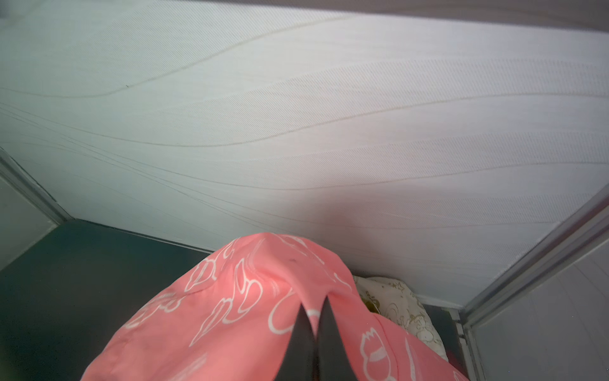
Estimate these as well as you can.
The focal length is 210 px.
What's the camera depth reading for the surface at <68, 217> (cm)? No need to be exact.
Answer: 67
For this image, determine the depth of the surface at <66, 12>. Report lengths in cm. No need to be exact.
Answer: 28
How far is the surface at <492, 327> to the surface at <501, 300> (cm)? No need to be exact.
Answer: 7
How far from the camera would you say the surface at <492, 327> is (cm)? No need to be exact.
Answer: 46
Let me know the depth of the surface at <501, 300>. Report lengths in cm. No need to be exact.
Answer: 44
